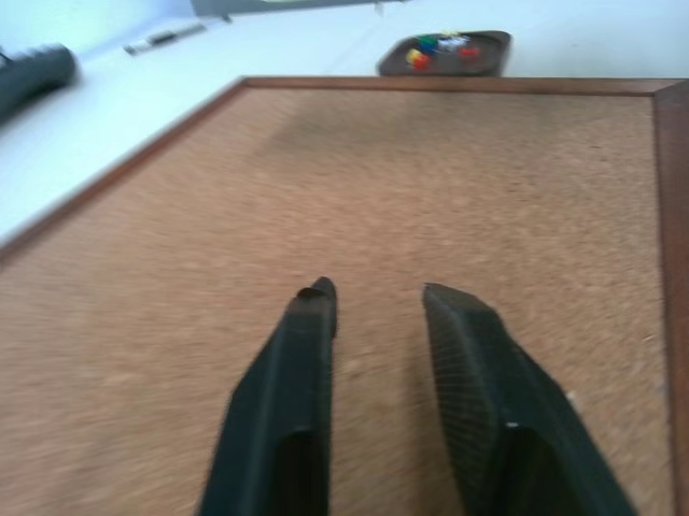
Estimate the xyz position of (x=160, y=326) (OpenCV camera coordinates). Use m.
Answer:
(-0.065, 0.023, 0.149)

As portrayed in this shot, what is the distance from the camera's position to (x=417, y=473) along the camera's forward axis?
10.0 cm

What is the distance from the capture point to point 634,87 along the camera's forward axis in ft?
0.709

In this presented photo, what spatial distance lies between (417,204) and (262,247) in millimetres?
66

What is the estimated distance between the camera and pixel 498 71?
0.910 ft

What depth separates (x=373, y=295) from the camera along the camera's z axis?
144 mm

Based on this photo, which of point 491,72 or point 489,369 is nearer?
point 489,369

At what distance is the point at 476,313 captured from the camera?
84mm

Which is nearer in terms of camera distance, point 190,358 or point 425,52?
point 190,358

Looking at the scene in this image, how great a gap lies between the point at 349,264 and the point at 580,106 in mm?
155

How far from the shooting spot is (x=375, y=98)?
0.266m

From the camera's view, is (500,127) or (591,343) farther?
(500,127)

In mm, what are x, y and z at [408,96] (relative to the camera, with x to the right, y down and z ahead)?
(38, -102, 260)

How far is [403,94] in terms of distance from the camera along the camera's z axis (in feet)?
0.868

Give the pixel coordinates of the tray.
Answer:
(446, 58)

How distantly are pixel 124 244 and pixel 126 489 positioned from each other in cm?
11.5

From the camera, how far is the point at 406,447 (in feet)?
0.343

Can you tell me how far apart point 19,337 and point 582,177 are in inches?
8.99
